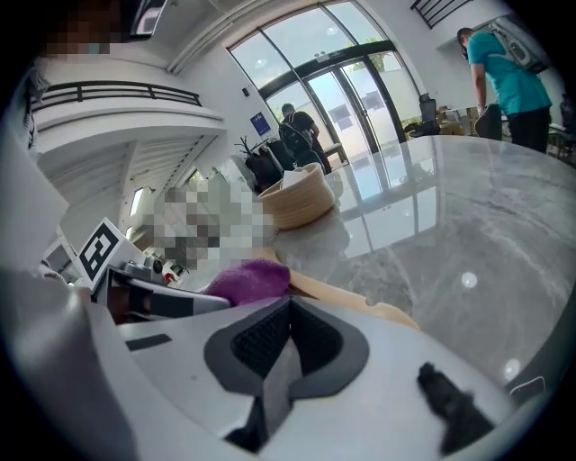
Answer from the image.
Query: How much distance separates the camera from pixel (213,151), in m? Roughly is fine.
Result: About 2.82 m from the camera.
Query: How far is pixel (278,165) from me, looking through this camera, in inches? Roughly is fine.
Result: Its depth is about 99 in.
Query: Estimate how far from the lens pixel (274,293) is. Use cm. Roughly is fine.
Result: It's 14 cm away.
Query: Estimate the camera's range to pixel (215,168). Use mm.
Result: Estimated at 2769 mm.
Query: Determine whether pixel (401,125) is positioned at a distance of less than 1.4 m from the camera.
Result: no
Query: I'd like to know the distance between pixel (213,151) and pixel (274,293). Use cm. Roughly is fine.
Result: ~383 cm
